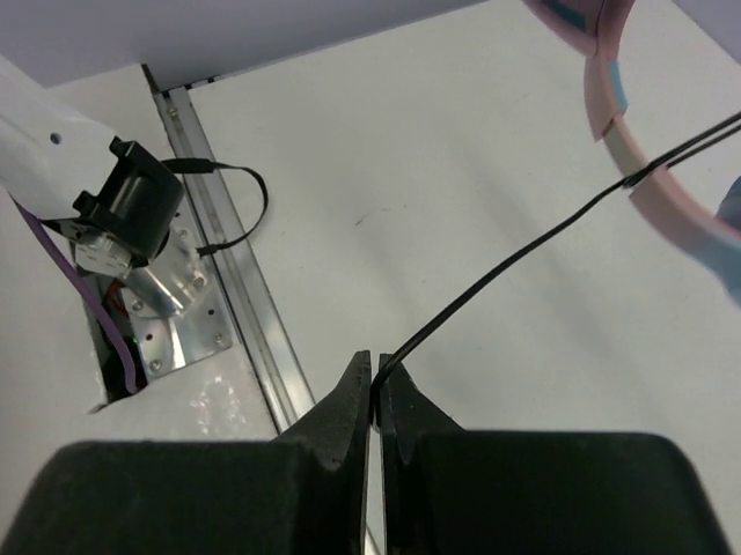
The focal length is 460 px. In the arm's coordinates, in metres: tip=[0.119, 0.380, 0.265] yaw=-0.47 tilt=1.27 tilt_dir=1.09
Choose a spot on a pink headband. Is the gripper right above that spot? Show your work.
Pink headband: at (591, 23)
Spot straight below the gripper: (362, 437)
Gap right in the picture ≈ 0.090 m
Gap up in the picture ≈ 0.131 m
Picture right, in the arm's axes = (cos(yaw), sin(yaw)) = (cos(-0.47), sin(-0.47)) = (0.892, -0.453)
Picture up, in the arm's axes = (-sin(yaw), cos(yaw)) = (0.453, 0.892)
Move = gap right * picture right + gap up * picture up = 0.090 * (0.892, -0.453) + 0.131 * (0.453, 0.892) = (0.140, 0.076) m
New position = tip + move = (0.119, 0.380) + (0.140, 0.076) = (0.259, 0.456) m
Length of the move = sqrt(0.140^2 + 0.076^2) = 0.159 m
Lined up (within 0.02 m)? 0.159 >= 0.02, so no
